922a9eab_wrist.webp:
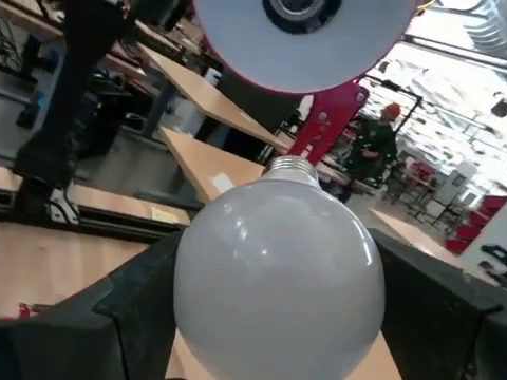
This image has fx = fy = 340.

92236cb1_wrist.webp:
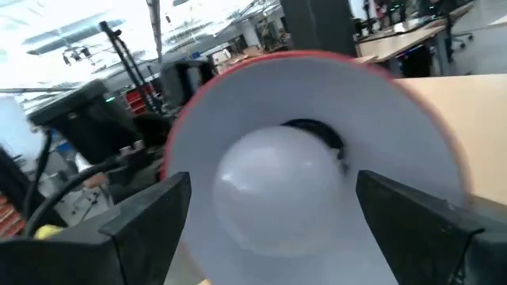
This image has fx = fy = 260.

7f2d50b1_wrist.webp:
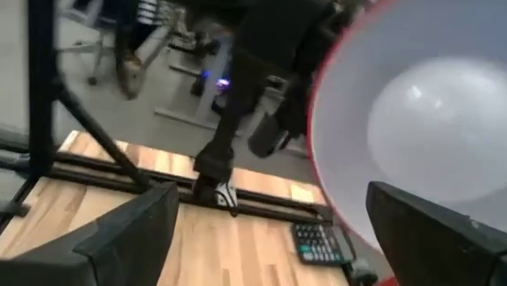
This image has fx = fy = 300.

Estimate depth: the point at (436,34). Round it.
5 inches.
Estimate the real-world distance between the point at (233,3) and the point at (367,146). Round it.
5 inches.
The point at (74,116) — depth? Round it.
23 inches.
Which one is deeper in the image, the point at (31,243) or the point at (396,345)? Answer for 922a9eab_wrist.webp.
The point at (31,243).
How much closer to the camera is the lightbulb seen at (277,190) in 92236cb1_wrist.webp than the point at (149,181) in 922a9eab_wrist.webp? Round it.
101 inches.
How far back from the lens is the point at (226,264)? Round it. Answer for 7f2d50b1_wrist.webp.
25 inches.
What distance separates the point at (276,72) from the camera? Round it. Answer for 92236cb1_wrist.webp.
4 inches.
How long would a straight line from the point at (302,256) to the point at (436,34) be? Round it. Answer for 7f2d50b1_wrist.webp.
27 inches.
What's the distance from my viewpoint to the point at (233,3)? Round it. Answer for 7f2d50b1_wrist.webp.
8 inches.
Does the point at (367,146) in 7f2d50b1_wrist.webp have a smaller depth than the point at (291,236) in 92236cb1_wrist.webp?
No.
